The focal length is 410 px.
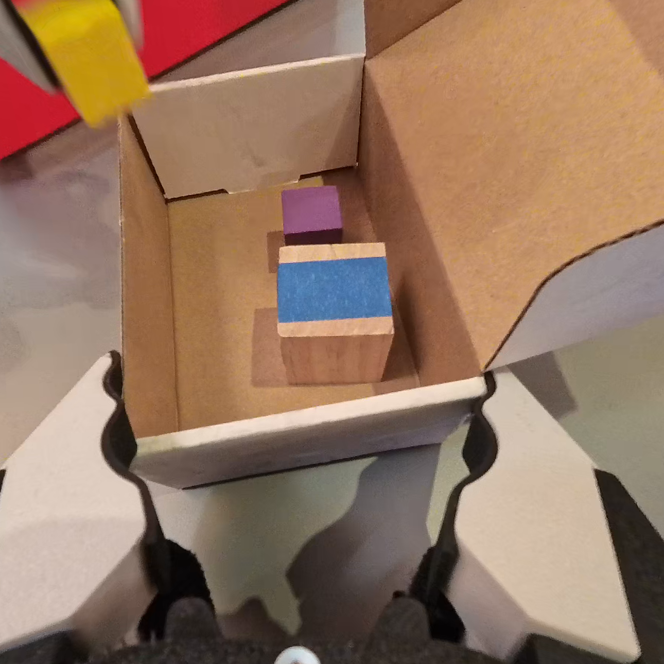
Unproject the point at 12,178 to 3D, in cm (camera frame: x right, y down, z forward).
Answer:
(-17.7, -8.2, 23.1)

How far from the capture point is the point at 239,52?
28.9 centimetres

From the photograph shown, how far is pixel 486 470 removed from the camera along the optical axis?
8.8 centimetres

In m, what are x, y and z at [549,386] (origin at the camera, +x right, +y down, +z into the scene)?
(0.088, 0.025, 0.175)

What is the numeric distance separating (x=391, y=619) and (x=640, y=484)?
0.15 meters

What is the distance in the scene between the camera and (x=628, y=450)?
6.39 inches

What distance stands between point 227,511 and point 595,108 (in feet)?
0.56

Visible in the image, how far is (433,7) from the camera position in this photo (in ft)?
0.59

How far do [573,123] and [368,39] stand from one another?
92 mm

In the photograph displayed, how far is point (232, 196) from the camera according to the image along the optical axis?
0.734 ft

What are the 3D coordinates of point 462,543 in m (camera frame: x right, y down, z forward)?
(0.021, 0.036, 0.066)

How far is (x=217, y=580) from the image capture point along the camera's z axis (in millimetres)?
132

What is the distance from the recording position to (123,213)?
0.15m

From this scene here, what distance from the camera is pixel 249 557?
13.6 cm

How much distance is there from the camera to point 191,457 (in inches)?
4.41
